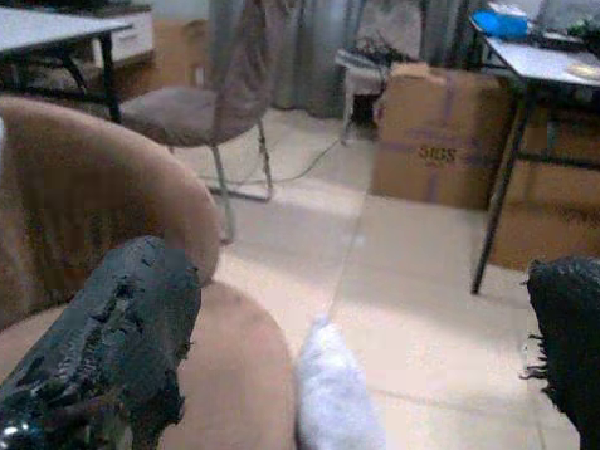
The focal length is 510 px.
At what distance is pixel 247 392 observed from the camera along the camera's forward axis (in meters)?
0.735

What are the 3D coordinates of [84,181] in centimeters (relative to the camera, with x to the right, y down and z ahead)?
(-35.2, -7.1, 86.0)

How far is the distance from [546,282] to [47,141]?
897 millimetres

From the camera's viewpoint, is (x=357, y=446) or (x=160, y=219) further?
(x=160, y=219)

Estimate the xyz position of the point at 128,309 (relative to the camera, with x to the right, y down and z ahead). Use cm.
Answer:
(-2.4, 1.2, 7.3)

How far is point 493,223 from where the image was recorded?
1.496 m

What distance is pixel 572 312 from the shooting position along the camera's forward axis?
0.264 feet

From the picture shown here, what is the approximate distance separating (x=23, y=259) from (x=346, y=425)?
0.572 m

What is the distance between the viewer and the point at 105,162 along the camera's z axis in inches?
34.07

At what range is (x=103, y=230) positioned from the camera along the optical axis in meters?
0.877

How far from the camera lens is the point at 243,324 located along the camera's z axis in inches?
34.18

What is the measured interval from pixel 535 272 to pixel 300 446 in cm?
70.1

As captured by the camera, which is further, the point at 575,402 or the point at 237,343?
the point at 237,343

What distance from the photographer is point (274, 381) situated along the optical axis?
773 millimetres

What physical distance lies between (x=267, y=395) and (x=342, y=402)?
11.5cm

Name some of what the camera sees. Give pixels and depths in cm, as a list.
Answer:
- small grey pillow (338, 431): 72.6 cm

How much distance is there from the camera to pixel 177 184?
2.952ft

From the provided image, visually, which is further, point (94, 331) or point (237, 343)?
point (237, 343)
